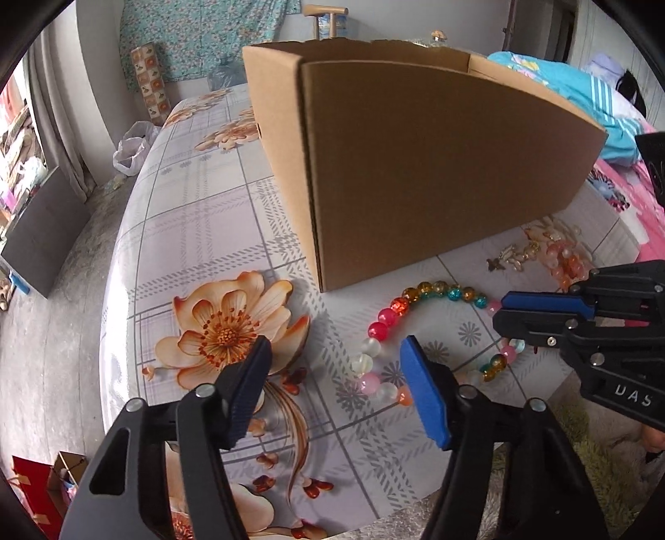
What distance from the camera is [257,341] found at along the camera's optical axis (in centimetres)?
10.7

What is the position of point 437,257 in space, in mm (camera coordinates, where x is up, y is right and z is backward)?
(15, 67, -155)

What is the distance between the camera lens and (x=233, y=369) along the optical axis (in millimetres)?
86

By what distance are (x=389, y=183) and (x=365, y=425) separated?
104mm

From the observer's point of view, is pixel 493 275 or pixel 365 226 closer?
pixel 365 226

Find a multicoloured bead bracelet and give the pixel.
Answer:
(420, 293)

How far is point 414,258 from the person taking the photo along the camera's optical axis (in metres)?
0.142

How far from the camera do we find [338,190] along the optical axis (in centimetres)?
8.3

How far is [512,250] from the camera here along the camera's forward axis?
0.158 metres

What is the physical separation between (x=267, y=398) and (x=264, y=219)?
120 millimetres

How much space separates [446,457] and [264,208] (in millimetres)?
196

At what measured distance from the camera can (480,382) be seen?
4.37 inches

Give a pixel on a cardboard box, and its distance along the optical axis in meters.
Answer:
(415, 175), 0.087 meters

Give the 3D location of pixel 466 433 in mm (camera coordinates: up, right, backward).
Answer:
(-42, 37, -54)

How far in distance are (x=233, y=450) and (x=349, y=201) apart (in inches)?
4.69

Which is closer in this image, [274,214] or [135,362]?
[135,362]

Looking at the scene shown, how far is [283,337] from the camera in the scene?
128 mm

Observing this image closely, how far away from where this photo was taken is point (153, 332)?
12.3 cm

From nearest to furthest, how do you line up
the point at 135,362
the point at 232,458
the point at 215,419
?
the point at 215,419, the point at 232,458, the point at 135,362
